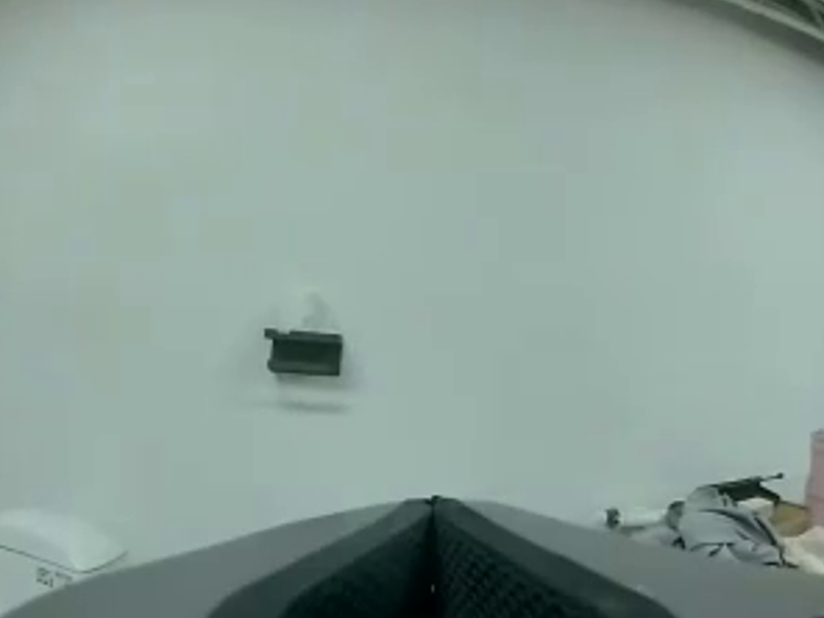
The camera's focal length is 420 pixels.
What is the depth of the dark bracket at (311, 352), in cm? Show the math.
Physical span: about 17.1 cm
Endpoints: (271, 352), (341, 352)
Span in the image = 341 - 271 = 70 px
Depth = focal length * physical span / span in the image = 420 * 17.1 / 70 = 102.6 cm
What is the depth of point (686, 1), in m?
1.352
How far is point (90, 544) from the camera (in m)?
0.658
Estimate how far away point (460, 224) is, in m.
1.087
